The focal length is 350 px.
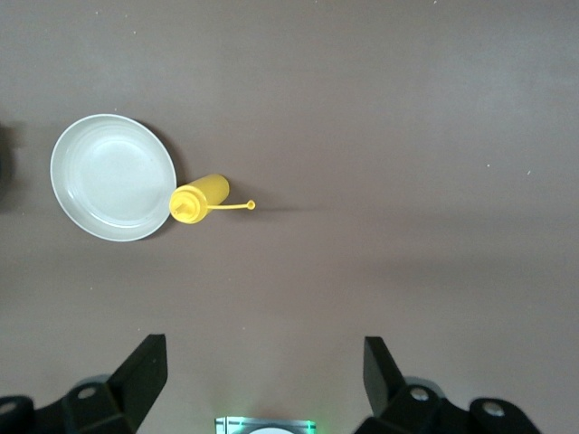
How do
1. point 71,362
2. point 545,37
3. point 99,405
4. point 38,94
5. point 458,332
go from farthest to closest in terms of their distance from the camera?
point 71,362 > point 458,332 > point 38,94 > point 545,37 > point 99,405

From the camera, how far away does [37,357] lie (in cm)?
65.2

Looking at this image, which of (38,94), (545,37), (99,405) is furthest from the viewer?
(38,94)

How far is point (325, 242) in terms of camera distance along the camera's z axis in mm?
579

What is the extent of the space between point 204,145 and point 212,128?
0.091 feet

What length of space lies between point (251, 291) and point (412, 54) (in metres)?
0.450

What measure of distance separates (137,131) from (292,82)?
0.248 meters

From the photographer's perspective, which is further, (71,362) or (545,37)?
(71,362)

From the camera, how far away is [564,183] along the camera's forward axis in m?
0.544

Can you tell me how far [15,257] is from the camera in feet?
1.981

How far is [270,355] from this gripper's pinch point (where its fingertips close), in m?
0.510

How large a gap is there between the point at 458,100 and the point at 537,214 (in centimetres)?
22.8

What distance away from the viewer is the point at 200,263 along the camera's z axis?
59.5 cm

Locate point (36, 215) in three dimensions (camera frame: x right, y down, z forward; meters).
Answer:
(-0.430, -0.005, 0.584)

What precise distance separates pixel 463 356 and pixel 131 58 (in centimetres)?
74.2

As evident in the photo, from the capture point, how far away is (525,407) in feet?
2.123

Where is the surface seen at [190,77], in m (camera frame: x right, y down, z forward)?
(-0.152, -0.212, 0.522)

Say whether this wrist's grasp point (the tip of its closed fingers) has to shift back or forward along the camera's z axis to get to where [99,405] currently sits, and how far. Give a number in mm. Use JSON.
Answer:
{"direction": "back", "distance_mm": 62}

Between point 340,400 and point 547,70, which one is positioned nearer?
point 547,70

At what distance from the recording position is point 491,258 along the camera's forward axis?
22.75 inches

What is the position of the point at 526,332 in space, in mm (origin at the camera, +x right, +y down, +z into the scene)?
(412, 200, 609)

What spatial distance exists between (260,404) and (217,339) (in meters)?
0.159

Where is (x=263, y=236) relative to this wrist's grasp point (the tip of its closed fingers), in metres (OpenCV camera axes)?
(-0.035, -0.030, 0.416)

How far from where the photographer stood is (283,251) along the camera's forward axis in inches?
23.03

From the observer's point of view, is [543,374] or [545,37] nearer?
[545,37]

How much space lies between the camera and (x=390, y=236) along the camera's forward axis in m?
0.574

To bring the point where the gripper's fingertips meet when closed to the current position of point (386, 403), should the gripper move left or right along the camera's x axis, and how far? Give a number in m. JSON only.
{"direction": "right", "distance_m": 0.042}
